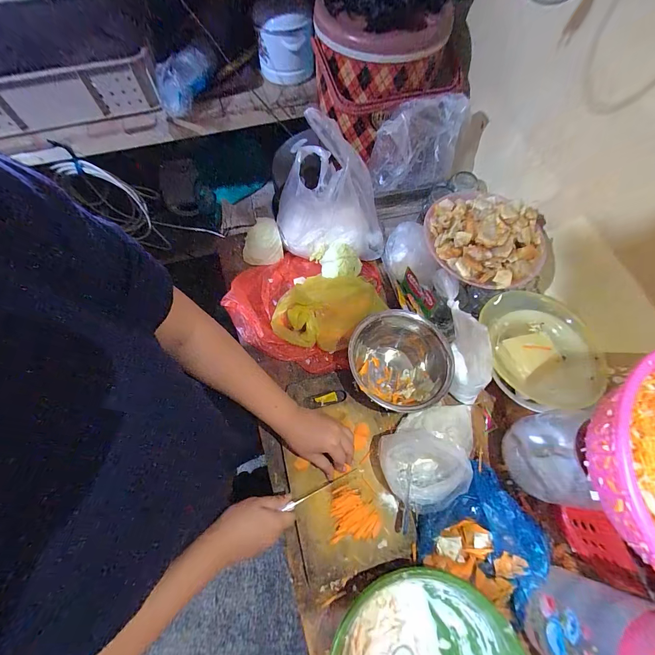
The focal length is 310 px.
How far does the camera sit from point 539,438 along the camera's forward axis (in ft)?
1.701

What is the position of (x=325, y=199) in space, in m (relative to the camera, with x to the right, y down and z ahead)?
(-0.003, -0.223, 0.540)

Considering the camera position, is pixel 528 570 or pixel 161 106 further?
pixel 161 106

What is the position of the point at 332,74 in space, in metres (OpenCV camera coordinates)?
(0.010, -0.556, 0.683)

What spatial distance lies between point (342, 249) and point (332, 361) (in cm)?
22.3

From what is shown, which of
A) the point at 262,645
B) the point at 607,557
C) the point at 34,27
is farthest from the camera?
the point at 262,645

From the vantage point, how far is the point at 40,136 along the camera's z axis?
92.9 cm

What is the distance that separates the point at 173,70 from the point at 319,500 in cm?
122.2

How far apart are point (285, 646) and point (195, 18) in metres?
1.934

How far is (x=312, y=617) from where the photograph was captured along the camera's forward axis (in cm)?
45.2

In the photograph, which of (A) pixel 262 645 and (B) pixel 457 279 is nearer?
(B) pixel 457 279

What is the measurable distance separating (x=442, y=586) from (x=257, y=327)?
495 millimetres

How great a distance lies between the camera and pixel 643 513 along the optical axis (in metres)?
0.284

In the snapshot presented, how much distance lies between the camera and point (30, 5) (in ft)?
2.528

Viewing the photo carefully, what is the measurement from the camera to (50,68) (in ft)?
2.809

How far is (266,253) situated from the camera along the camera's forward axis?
0.675 m

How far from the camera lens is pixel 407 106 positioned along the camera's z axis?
0.640 m

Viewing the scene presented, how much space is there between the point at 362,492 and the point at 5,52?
54.02 inches

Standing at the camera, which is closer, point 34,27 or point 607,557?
point 607,557

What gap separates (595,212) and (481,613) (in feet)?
2.141

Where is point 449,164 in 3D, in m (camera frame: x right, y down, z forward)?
(0.286, -0.382, 0.729)

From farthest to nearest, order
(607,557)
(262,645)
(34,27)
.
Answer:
1. (262,645)
2. (34,27)
3. (607,557)

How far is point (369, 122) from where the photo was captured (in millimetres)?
694
